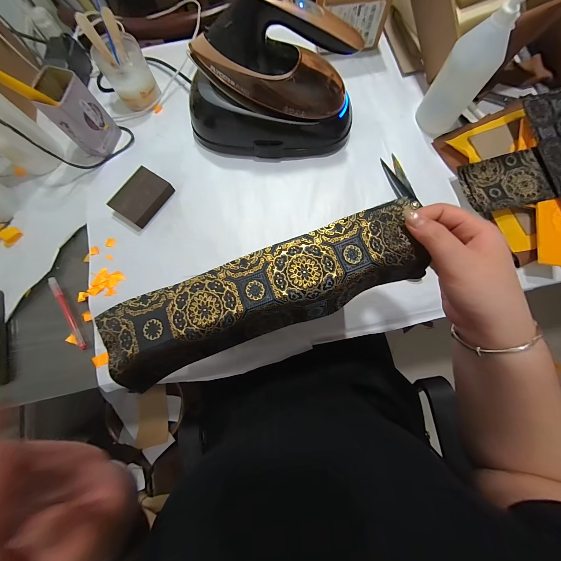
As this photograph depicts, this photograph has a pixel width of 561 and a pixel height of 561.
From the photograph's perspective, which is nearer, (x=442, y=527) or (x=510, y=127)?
(x=442, y=527)

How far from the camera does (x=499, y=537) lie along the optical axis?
0.28m

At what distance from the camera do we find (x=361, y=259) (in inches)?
8.71

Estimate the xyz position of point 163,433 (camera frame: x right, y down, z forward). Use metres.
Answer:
(-0.379, 0.496, 0.790)

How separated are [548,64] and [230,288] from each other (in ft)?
2.55

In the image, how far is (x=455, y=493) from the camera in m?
0.33

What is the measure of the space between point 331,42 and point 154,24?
0.45 meters

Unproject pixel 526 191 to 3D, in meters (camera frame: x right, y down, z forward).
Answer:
(0.420, -0.151, 0.415)

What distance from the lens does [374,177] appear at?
466 millimetres

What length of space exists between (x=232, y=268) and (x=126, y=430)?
952 millimetres

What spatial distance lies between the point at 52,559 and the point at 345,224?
0.27 m

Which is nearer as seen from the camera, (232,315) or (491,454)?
(232,315)

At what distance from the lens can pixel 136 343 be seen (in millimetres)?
210

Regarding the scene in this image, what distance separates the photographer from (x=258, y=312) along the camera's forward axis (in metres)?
0.21

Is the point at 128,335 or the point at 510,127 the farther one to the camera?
the point at 510,127

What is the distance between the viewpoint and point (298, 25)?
0.33 m

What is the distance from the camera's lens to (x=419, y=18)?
1.563 ft

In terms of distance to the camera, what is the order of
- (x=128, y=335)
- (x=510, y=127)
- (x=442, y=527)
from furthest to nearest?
(x=510, y=127) > (x=442, y=527) > (x=128, y=335)

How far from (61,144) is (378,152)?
640mm

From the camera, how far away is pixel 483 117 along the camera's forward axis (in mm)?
474

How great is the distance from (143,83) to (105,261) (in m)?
0.36

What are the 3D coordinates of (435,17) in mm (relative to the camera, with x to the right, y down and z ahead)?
(276, -468, 434)

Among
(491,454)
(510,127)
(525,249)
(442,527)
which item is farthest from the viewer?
(510,127)
